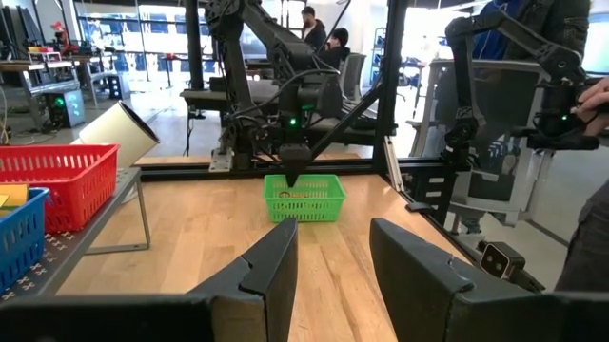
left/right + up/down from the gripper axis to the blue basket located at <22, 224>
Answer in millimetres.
227 millimetres left, 60 millimetres down
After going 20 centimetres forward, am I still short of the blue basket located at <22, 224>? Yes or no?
no
